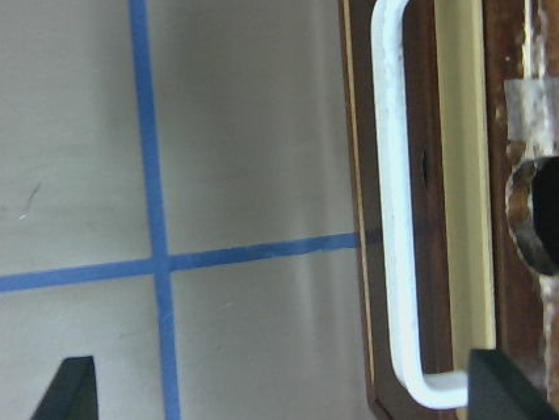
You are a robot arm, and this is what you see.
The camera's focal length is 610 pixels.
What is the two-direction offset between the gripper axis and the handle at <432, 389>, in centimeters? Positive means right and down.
[6.5, 4.3]
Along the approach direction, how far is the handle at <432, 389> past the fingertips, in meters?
0.070
